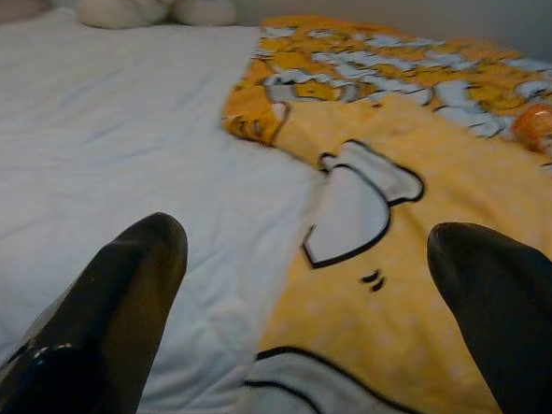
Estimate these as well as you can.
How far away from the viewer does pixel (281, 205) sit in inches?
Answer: Approximately 15.5 inches.
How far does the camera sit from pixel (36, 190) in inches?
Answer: About 15.8 inches.
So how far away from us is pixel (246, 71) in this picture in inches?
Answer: 30.7 inches, roughly.
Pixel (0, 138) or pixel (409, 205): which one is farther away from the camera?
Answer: The more distant is pixel (0, 138).
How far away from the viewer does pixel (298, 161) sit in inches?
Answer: About 18.4 inches.
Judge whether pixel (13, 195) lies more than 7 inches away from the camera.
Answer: yes
